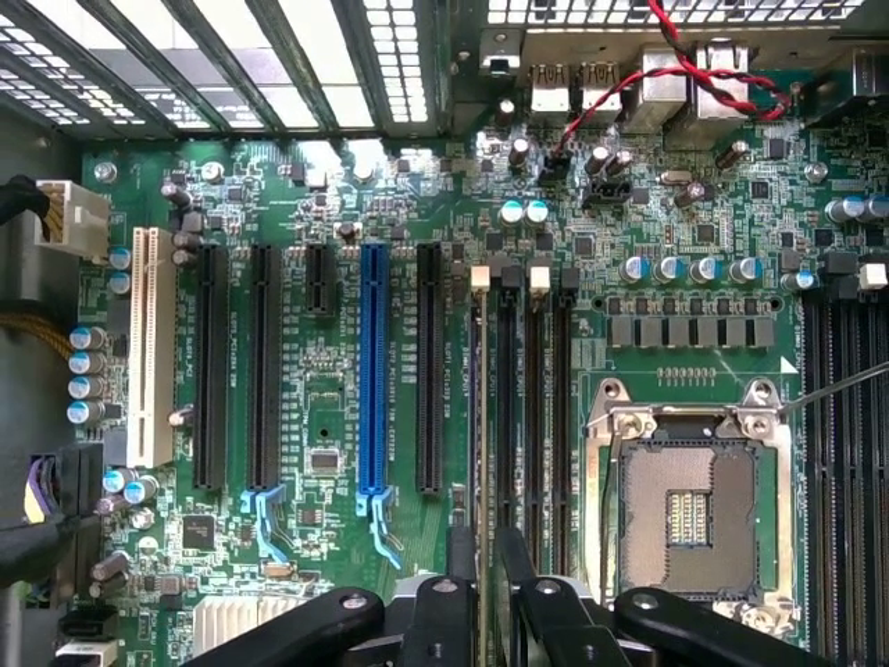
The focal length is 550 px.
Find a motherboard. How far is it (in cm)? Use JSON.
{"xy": [359, 348], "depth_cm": 20.6}
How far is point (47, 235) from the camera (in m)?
0.184
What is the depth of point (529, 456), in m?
0.202
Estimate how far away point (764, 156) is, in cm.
20.6
